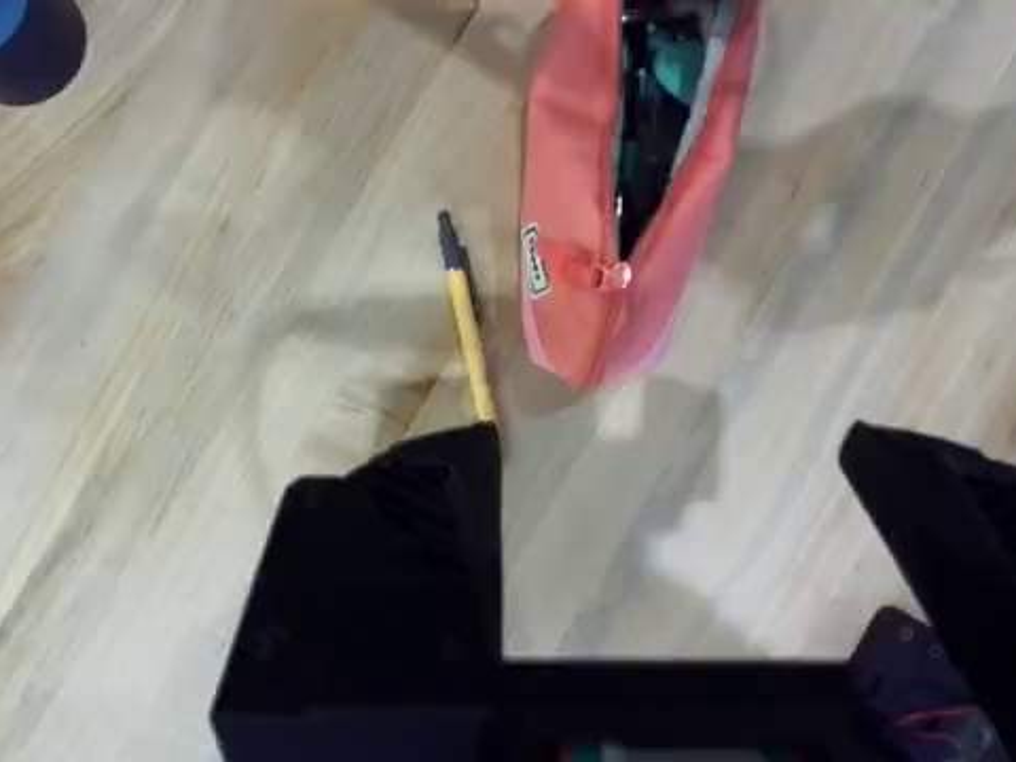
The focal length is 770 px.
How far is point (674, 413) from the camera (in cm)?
44.3
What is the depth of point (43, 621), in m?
0.426
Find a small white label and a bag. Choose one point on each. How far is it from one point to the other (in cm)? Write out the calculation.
Small white label: pixel (538, 284), depth ≈ 40.1 cm
Bag: pixel (638, 94), depth ≈ 41.3 cm
Difference in the image plane ≈ 11.7 cm
Depth difference = 41.3 − 40.1 = 1.2 cm
Straight-line distance = √(difference in the image plane² + depth difference²) = √(11.7² + 1.2²) = 11.8 cm
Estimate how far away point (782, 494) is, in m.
0.446
